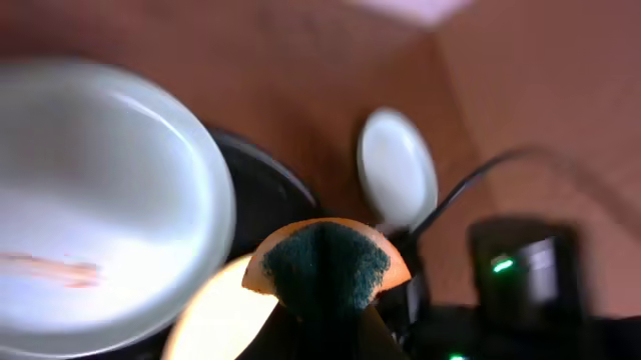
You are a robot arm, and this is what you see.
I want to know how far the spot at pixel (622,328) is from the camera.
205 millimeters
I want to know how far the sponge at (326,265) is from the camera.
71 millimeters
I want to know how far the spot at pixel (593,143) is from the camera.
575 millimeters
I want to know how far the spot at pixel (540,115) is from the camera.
631 millimeters
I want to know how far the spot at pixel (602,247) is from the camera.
573 millimeters
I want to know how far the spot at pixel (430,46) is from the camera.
785 millimeters
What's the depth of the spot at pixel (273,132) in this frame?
379 millimeters
